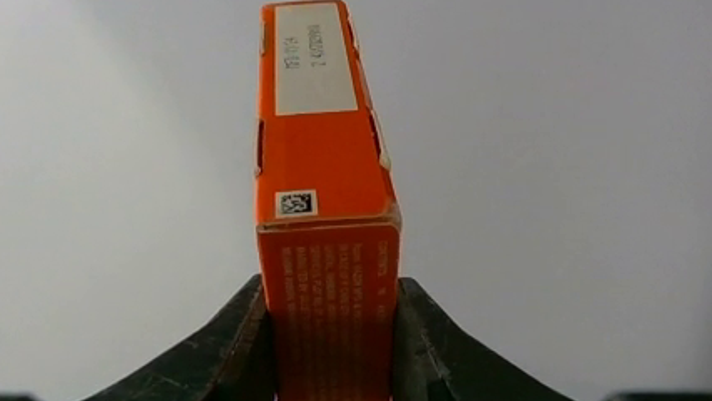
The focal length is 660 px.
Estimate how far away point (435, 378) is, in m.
0.09
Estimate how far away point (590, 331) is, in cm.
68.2
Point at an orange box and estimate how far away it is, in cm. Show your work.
Pixel: (326, 203)
Opposite edges: (266, 299), (395, 299)
Apparent span = 395 - 266 = 129 px
True span ~ 2.2 cm
Depth = focal length * true span / apparent span = 660 * 2.2 / 129 = 11.3 cm
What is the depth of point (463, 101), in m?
0.71
